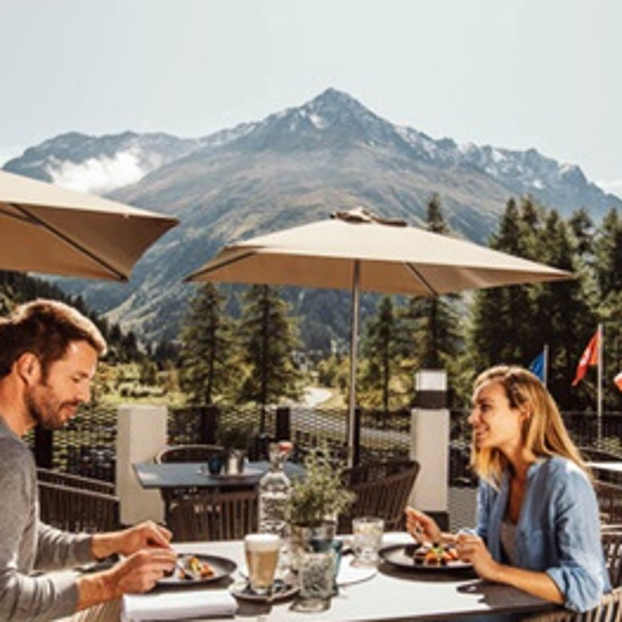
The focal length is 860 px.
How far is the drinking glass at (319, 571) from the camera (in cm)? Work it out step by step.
Edge pixels: (318, 530), (312, 612)
Actual size ≈ 22.1 cm
Size in the image = √((318 − 312)² + (612 − 530)²) = 82 px
Distance = focal length × actual size ÷ size in the image = 860 × 22.1 ÷ 82 = 231.8 cm
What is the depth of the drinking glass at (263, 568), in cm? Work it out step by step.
Edge pixels: (263, 532), (263, 596)
Actual size ≈ 17.2 cm
Size in the image = 596 − 532 = 64 px
Distance = focal length × actual size ÷ size in the image = 860 × 17.2 ÷ 64 = 231.1 cm
